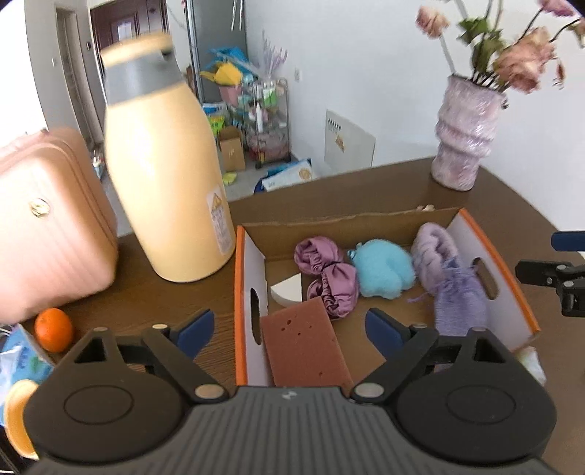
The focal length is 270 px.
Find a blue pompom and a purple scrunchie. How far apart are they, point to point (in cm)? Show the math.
Blue pompom: pixel (384, 270), depth ~ 32.5 cm
Purple scrunchie: pixel (325, 274), depth ~ 31.3 cm
Gap in the image plane ~ 7.6 cm
Depth gap = 32.5 - 31.3 = 1.2 cm
Straight-line distance = sqrt(gap in the image plane**2 + depth gap**2) = sqrt(7.6**2 + 1.2**2) = 7.7 cm
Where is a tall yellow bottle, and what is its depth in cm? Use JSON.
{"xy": [165, 164], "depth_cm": 25.4}
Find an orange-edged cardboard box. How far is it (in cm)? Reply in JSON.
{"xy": [516, 292], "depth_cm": 25.0}
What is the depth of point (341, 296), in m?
0.293
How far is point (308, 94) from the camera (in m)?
1.481
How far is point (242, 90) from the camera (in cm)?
185.1
